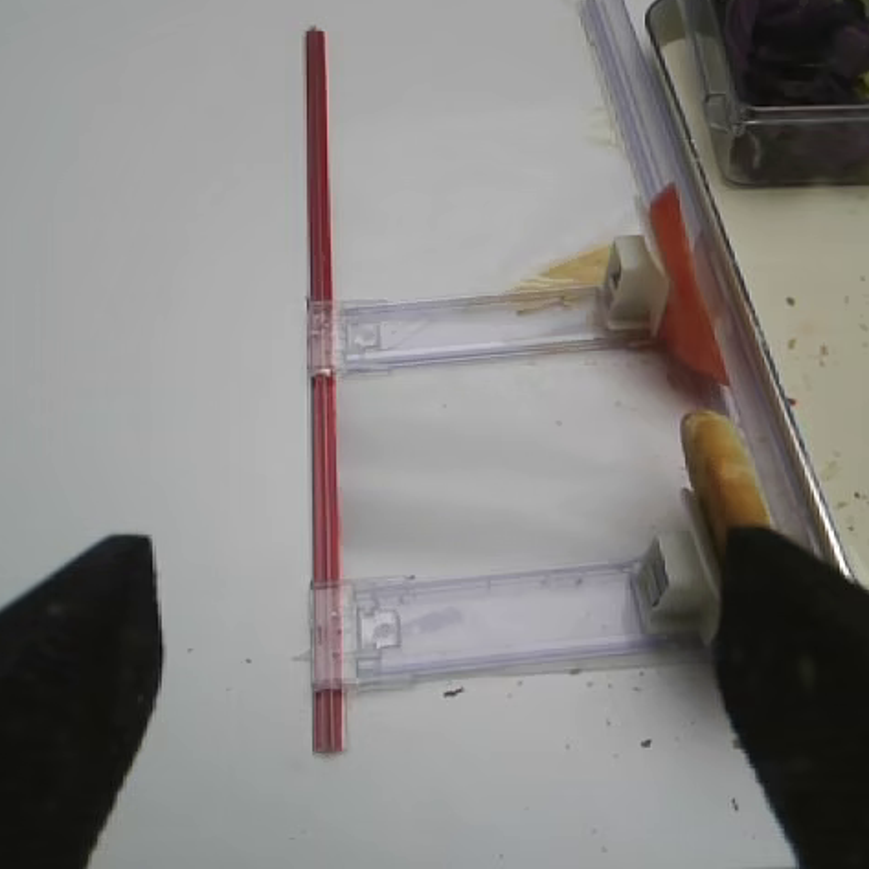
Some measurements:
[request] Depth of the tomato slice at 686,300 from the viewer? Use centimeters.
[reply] 36.4
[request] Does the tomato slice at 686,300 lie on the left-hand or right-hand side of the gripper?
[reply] right
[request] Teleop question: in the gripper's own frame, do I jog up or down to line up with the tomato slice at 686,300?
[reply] down
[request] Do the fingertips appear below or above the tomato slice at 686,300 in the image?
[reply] below
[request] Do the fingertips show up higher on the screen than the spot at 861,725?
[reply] yes
